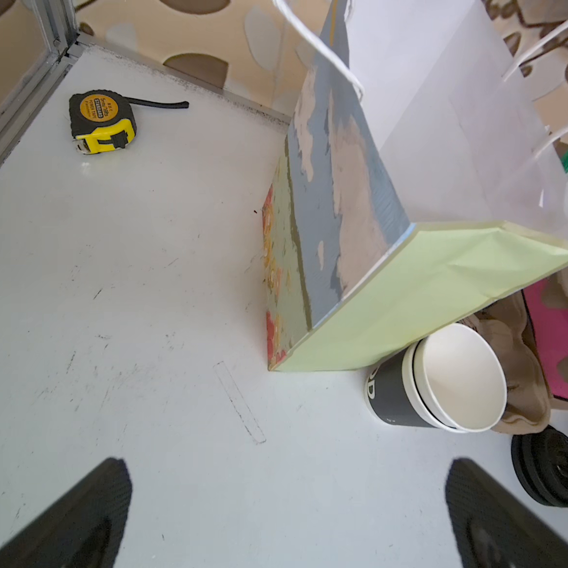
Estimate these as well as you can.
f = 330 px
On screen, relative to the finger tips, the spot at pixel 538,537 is lower.
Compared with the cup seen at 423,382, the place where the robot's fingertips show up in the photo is lower.
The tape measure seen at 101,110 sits 45 centimeters from the gripper's fingertips.
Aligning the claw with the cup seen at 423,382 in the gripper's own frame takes 11 centimeters right and 10 centimeters down.
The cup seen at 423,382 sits 22 centimeters from the gripper's fingertips.
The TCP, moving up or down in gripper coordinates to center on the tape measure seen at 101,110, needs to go 9 centimeters up.
